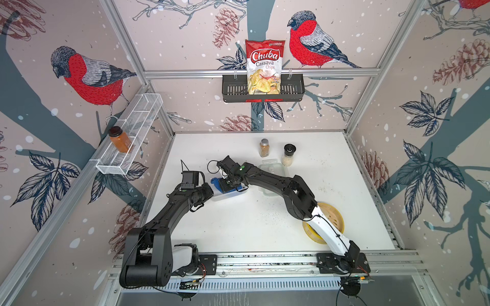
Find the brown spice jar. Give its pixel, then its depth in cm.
(264, 147), 104.0 cm
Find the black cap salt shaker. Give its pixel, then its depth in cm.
(289, 149), 98.8 cm
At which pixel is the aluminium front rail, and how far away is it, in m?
(413, 260), 0.765 m
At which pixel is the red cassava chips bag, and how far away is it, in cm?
(264, 58), 86.5 cm
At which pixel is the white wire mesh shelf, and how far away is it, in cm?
(136, 121), 85.3 cm
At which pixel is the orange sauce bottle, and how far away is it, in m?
(119, 140), 0.672 m
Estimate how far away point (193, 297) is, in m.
0.683
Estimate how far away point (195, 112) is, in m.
1.171
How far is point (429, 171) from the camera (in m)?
0.715
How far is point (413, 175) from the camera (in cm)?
78.6
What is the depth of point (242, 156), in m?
1.101
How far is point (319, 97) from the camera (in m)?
1.123
